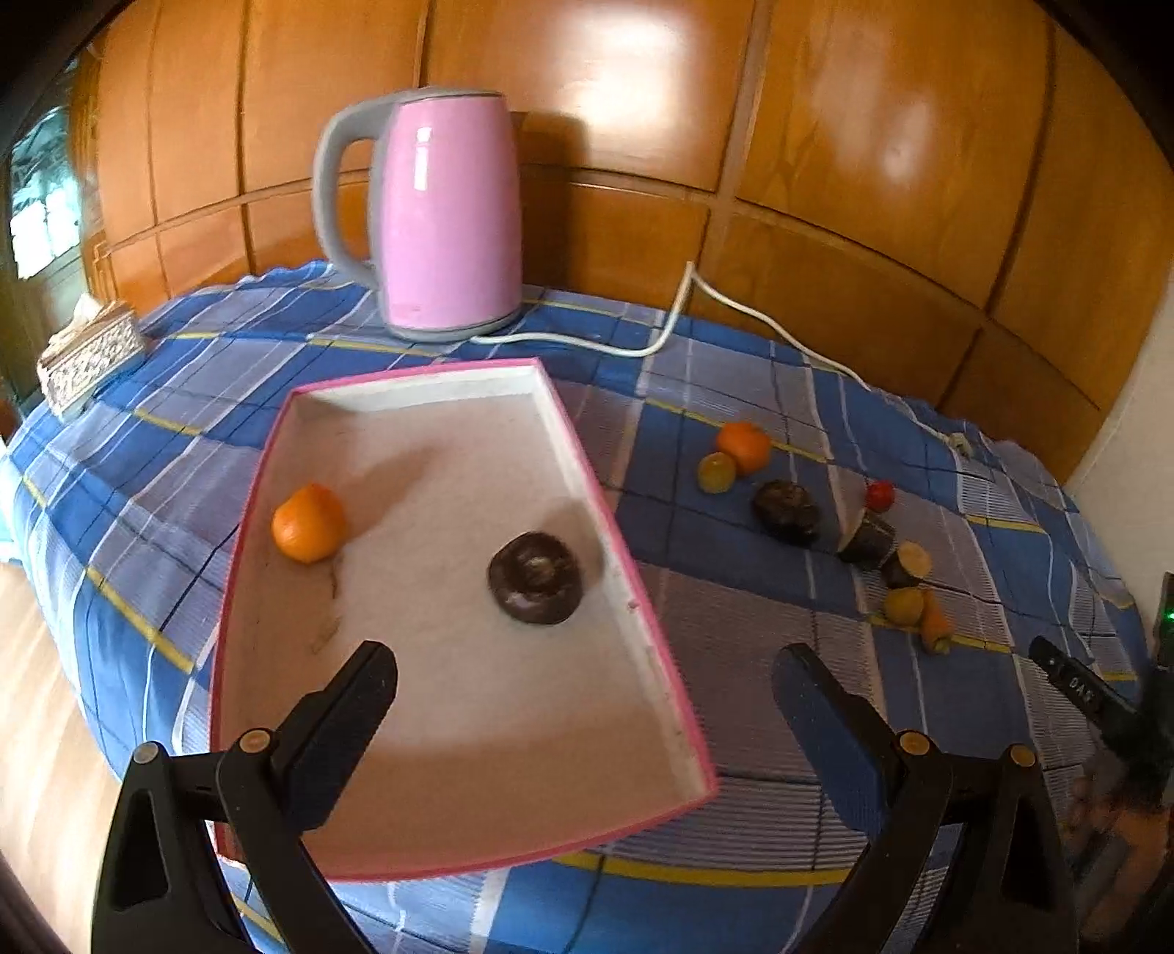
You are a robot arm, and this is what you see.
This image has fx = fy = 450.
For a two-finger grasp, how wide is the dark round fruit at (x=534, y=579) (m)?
about 0.041 m
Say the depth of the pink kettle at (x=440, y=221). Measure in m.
about 0.311 m
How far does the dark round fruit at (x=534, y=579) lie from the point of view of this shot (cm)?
about 19.6 cm
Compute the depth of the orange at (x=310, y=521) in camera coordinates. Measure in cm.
about 19.2 cm
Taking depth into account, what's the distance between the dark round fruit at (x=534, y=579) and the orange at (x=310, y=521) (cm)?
about 11.5 cm
